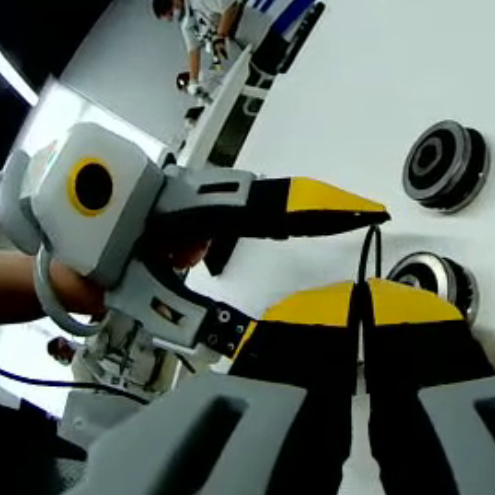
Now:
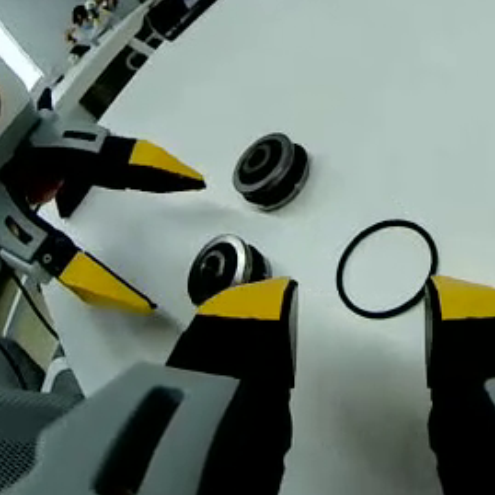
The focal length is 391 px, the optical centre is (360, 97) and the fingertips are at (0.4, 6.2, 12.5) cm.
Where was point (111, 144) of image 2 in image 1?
[259, 190]
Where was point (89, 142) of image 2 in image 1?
[231, 194]
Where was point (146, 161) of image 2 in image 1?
[310, 204]
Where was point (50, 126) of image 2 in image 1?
[180, 182]
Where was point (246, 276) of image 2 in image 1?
[450, 295]
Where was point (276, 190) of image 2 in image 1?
[459, 187]
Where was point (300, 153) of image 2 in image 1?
[476, 137]
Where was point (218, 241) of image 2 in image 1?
[406, 263]
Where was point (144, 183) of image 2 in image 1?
[312, 227]
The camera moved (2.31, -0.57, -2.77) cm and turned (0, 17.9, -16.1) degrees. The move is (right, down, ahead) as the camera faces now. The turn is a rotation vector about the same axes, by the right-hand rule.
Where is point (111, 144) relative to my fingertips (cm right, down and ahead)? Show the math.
Same point in image 1: (259, 190)
Lens distortion: too large to triangulate
Depth: about 20.3 cm
Right of the camera: about -15.3 cm
Down from the camera: about 2.9 cm
From the fingertips = (right, down, depth) - fingertips = (-15.3, 2.9, 20.3) - (0.4, 6.2, 12.5) = (-15.7, -3.3, 7.8) cm
Between the fingers? no
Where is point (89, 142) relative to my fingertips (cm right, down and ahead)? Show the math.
Same point in image 1: (231, 194)
Lens distortion: too large to triangulate
Depth: about 19.7 cm
Right of the camera: about -16.7 cm
Down from the camera: about 2.8 cm
From the fingertips = (right, down, depth) - fingertips = (-16.7, 2.8, 19.7) - (0.4, 6.2, 12.5) = (-17.1, -3.4, 7.2) cm
Between the fingers? no
